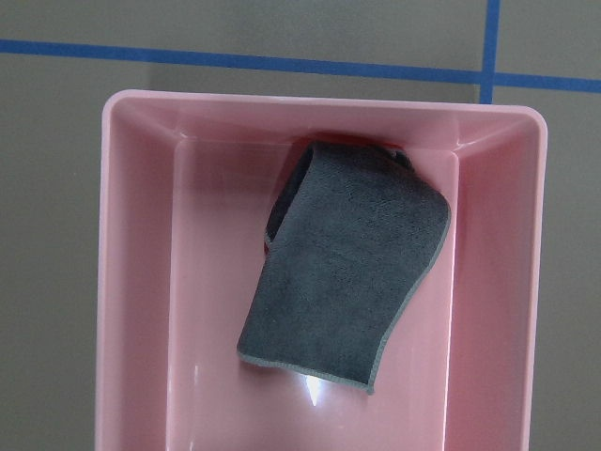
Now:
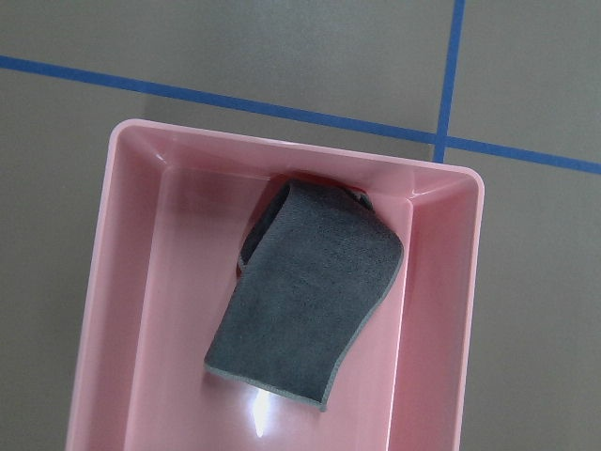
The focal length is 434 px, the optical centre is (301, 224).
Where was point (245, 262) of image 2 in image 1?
[271, 239]
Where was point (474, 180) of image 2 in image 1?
[534, 122]
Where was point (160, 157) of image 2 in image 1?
[167, 131]
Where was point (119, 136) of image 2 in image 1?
[113, 112]
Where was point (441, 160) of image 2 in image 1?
[490, 101]
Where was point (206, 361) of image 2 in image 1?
[238, 348]
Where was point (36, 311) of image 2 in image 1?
[63, 305]
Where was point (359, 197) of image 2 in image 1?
[394, 155]
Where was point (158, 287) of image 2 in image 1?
[183, 271]
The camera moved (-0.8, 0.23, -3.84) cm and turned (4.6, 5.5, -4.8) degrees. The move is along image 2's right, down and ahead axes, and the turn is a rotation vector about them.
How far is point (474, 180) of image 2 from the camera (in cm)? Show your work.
Match in image 1: (534, 122)
Lens distortion: small
With the camera's turn undone = (534, 122) rotated by (-4.6, -5.5, 4.8) degrees = (486, 179)
Disparity in x = 486 - 474 = 12 px
Pixels from centre = 486 - 301 = 185 px
Depth = (focal length · move right - pixels from centre · move ahead) / disparity = (434 · (-0.8) - 185 · (-3.84)) / 12 = (-347.2 - (-710.4)) / 12 = 363.2 / 12 = 30.3 cm
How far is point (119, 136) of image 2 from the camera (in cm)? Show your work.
Match in image 1: (113, 112)
Lens distortion: small
With the camera's turn undone = (113, 112) rotated by (-4.6, -5.5, 4.8) degrees = (75, 127)
Disparity in x = 75 - 119 = -44 px
Pixels from centre = 75 - 301 = -226 px
Depth = (focal length · move right - pixels from centre · move ahead) / disparity = (434 · (-0.8) - (-226) · (-3.84)) / (-44) = (-347.2 - 867.84) / (-44) = -1215.04 / (-44) = 27.6 cm
